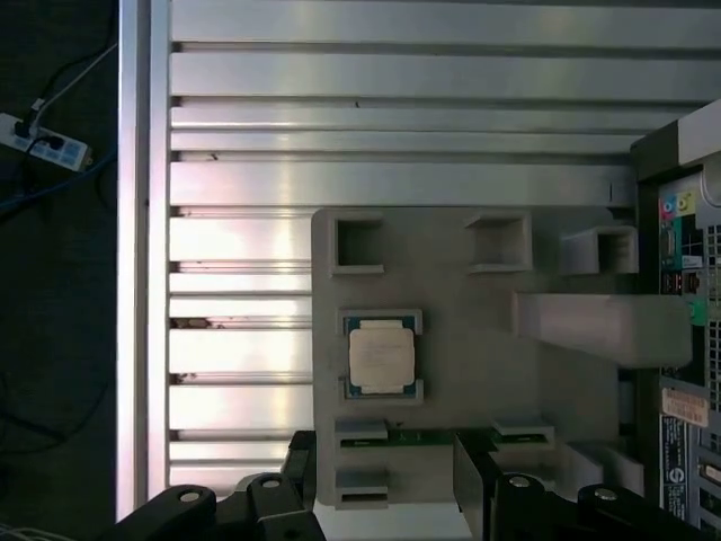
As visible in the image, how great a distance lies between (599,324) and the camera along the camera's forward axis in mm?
199

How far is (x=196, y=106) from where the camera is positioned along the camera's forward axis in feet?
1.051

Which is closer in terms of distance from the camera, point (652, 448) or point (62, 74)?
point (652, 448)

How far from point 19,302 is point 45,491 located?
483mm

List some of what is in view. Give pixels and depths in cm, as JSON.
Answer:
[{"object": "power strip", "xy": [39, 134], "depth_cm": 110.9}, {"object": "green memory stick", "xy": [423, 438], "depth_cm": 30.4}, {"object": "cpu", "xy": [381, 355], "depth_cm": 29.7}]

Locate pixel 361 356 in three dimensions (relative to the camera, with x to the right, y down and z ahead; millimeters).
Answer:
(2, 53, 297)

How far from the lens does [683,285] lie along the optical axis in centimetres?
28.5

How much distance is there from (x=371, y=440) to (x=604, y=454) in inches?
6.27

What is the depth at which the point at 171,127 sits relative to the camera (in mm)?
319

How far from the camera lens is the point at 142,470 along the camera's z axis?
0.313 meters

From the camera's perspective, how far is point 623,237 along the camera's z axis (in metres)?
0.283

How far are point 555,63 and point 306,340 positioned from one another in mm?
272

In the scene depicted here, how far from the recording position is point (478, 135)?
0.323m

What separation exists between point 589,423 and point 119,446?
33.3 centimetres

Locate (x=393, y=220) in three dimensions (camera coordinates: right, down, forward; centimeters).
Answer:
(2.5, -4.0, 31.4)

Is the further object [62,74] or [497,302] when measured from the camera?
[62,74]

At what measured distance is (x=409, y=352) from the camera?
0.298m

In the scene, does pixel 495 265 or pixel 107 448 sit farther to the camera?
pixel 107 448
